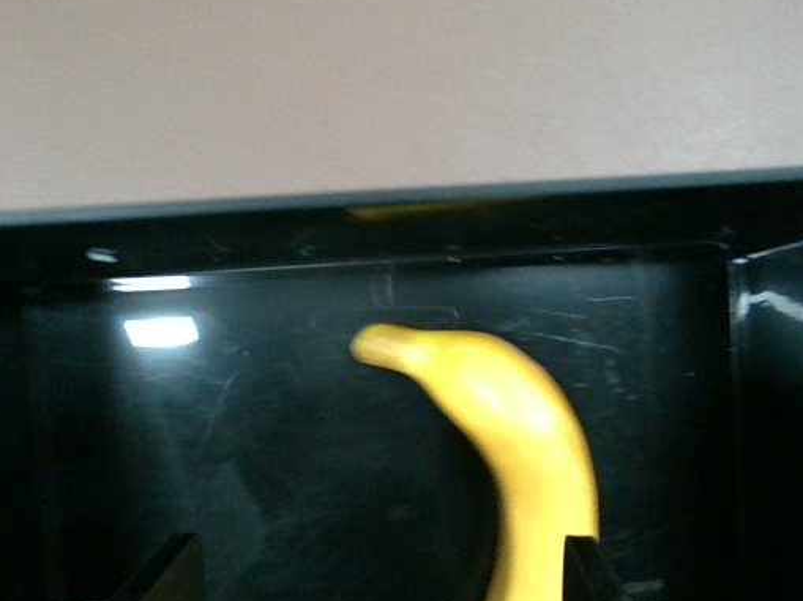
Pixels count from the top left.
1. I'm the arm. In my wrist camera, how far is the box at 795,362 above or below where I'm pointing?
up by 1.8 in
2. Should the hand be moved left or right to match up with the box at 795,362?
right
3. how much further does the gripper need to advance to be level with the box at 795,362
around 3.0 in
